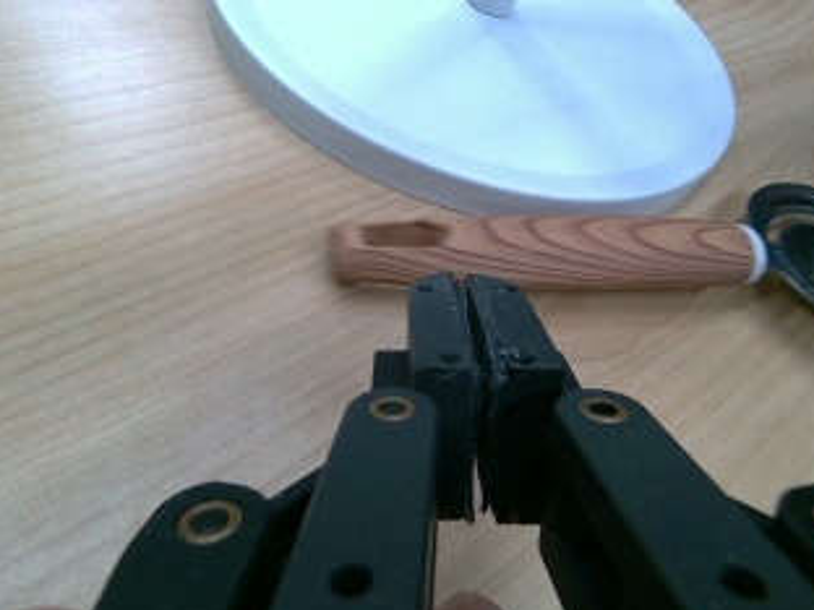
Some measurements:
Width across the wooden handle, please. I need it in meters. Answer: 0.019
